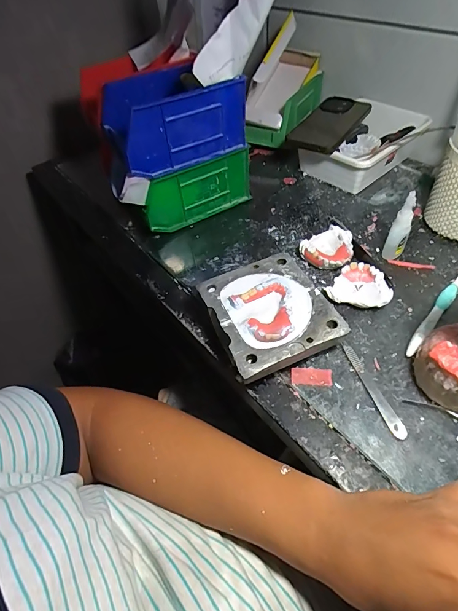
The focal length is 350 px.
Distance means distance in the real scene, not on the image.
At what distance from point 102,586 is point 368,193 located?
1.808 ft

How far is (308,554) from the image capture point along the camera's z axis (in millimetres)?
246

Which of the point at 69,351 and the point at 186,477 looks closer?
the point at 186,477

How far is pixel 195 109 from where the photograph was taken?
406 mm

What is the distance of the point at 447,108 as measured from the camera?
0.53 meters

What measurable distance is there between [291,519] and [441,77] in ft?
2.04

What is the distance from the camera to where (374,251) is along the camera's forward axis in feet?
1.49

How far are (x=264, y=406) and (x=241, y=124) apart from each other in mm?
352

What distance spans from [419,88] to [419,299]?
0.37 meters

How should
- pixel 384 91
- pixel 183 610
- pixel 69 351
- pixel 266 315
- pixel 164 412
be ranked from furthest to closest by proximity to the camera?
pixel 69 351 > pixel 384 91 > pixel 266 315 > pixel 164 412 > pixel 183 610

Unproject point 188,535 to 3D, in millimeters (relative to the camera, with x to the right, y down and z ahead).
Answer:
(-32, 180, 275)

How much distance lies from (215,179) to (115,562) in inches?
17.18

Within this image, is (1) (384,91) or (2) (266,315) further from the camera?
(1) (384,91)

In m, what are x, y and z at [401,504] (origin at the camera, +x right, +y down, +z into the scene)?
(0.121, 0.139, 0.246)

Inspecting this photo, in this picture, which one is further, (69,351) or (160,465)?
(69,351)

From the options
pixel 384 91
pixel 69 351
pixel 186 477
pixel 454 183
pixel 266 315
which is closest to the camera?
pixel 186 477

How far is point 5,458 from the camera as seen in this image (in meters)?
0.26

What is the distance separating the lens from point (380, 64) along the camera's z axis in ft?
1.87

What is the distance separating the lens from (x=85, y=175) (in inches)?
24.69

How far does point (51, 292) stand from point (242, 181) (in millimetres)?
632

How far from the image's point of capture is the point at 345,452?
308 millimetres

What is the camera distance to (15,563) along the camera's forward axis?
0.18 metres

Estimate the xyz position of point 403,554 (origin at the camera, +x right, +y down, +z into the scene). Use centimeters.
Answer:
(10.7, 15.1, 21.3)
